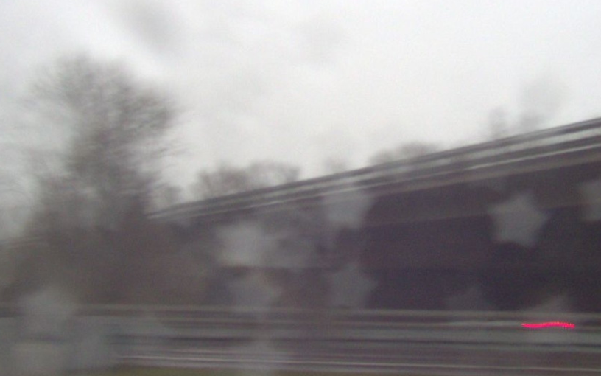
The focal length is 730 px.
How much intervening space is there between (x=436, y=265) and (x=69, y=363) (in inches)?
1439

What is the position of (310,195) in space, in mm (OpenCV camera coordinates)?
(552, 452, 39908)

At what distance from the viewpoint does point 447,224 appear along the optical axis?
4663 centimetres

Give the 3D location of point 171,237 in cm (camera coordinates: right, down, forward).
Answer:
(-865, 327, 4917)

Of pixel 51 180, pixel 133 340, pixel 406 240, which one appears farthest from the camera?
pixel 406 240

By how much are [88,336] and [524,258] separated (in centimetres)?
3917

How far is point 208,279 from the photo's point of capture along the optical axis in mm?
44393

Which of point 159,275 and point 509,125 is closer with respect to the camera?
point 509,125

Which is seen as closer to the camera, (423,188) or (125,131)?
(423,188)

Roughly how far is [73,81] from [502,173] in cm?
2971

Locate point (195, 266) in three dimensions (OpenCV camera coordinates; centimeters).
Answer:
(-655, 478, 4555)

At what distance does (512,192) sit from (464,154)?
8.35ft

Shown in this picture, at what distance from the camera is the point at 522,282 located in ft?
141

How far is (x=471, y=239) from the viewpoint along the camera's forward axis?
46.4 metres

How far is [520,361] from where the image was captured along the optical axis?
429 inches

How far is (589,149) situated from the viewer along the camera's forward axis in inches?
1031

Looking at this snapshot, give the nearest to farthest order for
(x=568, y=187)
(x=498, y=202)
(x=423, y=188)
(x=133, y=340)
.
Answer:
(x=133, y=340) → (x=568, y=187) → (x=498, y=202) → (x=423, y=188)

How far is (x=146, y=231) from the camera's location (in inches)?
1786

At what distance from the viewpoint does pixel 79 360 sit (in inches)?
408

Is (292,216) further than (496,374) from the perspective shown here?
Yes

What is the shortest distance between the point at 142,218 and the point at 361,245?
14.0m

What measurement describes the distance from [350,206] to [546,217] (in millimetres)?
11955

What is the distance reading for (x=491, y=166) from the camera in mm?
29953
